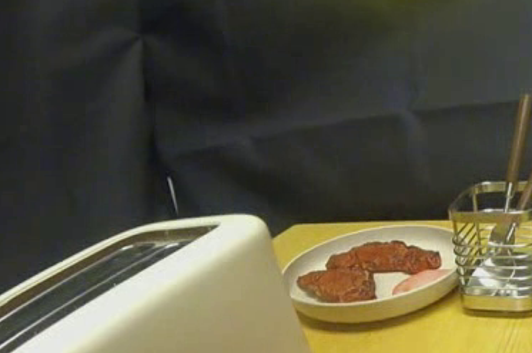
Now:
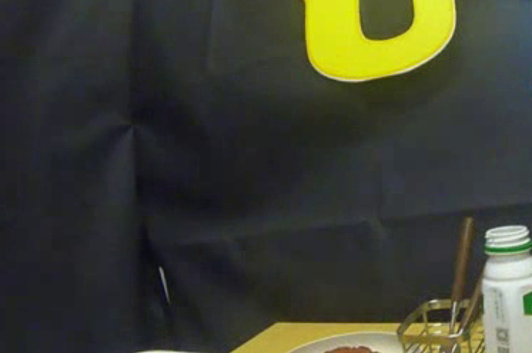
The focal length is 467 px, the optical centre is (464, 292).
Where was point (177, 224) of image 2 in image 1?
[188, 133]
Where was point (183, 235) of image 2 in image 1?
[194, 144]
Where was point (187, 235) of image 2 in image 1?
[198, 144]
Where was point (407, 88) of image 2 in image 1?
out of view
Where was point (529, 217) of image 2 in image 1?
out of view
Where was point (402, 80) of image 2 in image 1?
out of view
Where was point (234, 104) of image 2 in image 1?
[253, 5]
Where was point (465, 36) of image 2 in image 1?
out of view
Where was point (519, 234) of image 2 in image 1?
out of view
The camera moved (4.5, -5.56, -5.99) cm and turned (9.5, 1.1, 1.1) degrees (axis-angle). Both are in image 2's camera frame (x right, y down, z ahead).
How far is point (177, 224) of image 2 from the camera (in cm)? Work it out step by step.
Match in image 1: (188, 133)
Lens distortion: too large to triangulate
Estimated depth ≈ 87.7 cm
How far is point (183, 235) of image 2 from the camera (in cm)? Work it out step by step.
Match in image 1: (194, 144)
Lens distortion: too large to triangulate
Estimated depth ≈ 88.3 cm
